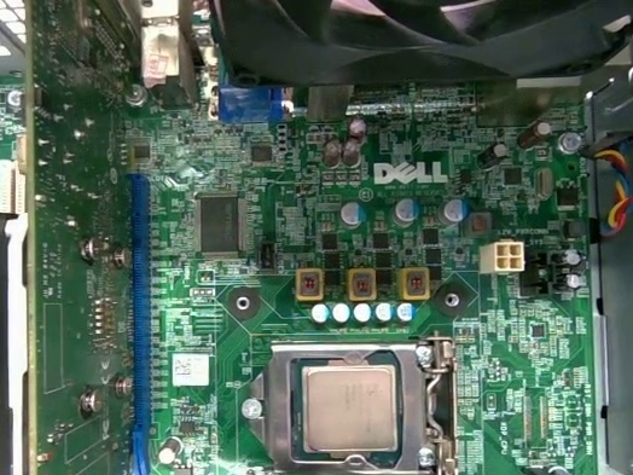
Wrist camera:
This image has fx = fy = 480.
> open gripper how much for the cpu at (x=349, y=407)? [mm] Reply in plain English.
A gripper closing on the cpu at (x=349, y=407) needs an opening of about 32 mm.
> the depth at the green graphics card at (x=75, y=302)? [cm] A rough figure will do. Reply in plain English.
From where the picture was taken, the green graphics card at (x=75, y=302) is about 12 cm away.
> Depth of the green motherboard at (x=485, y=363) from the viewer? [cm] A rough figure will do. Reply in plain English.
Relative to the camera, the green motherboard at (x=485, y=363) sits at a depth of 17 cm.
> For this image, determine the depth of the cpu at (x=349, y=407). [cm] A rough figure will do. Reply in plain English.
The depth of the cpu at (x=349, y=407) is 17 cm.
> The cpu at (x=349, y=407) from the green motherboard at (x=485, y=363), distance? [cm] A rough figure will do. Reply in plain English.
The cpu at (x=349, y=407) and the green motherboard at (x=485, y=363) sit about 5 cm from each other.
